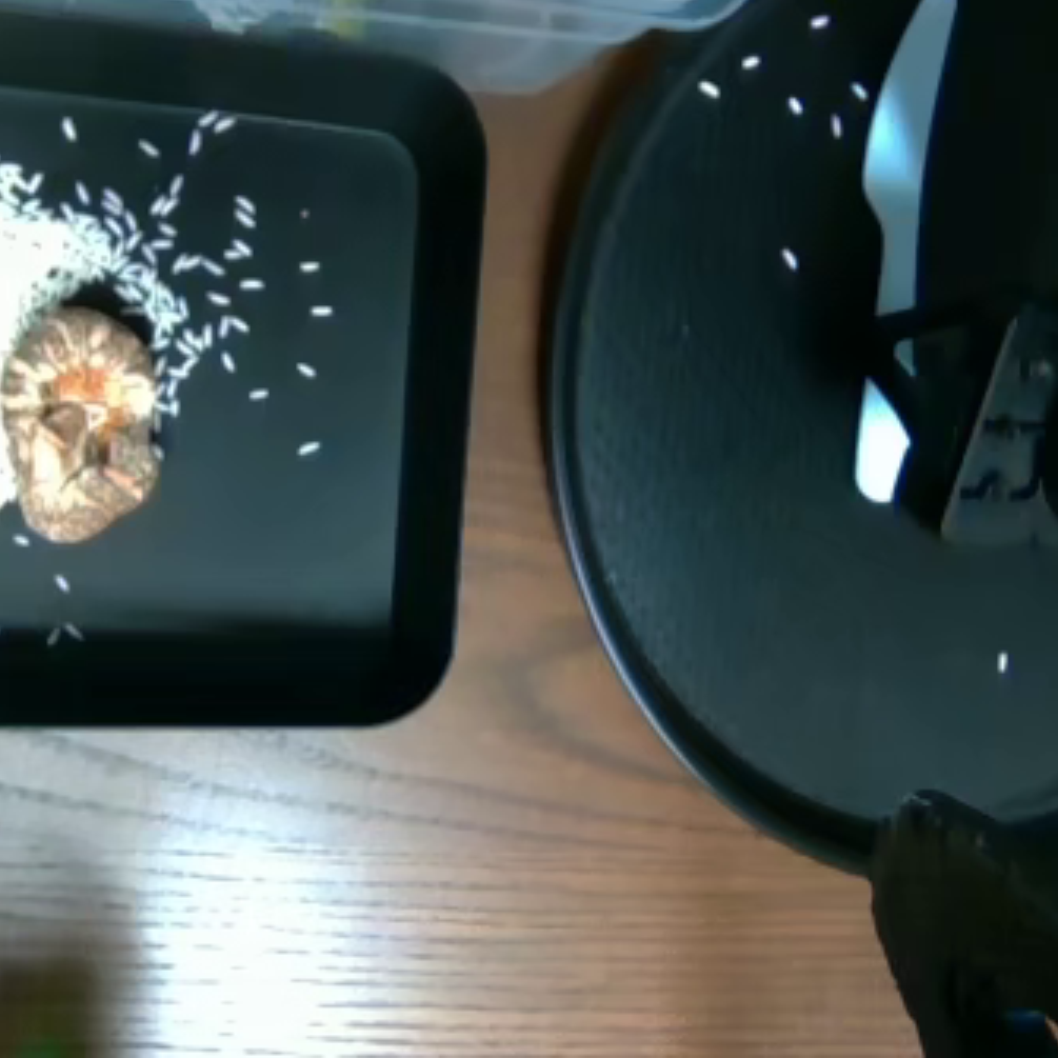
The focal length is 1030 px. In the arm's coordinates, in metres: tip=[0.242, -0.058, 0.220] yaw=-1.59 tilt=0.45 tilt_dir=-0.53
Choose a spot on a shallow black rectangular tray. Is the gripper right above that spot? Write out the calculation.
Shallow black rectangular tray: at (266, 595)
Going straight down, the gripper lands at: (223, 546)
Error right in the picture ≈ 0.013 m
Error up in the picture ≈ -0.016 m
Picture right, in the arm's axes = (cos(yaw), sin(yaw)) = (cos(-1.59), sin(-1.59)) = (-0.019, -1.000)
Picture up, in the arm's axes = (-sin(yaw), cos(yaw)) = (1.000, -0.019)
Move = error right × picture right + error up × picture up = 0.013 × (-0.019, -1.000) + (-0.016) × (1.000, -0.019) = (-0.016, -0.013) m
Target = tip + move = (0.242, -0.058) + (-0.016, -0.013) = (0.226, -0.071) m
Length of the move = √((-0.016)² + (-0.013)²) = 0.021 m
Lined up (within 0.02 m)? 0.021 ≥ 0.02, so no
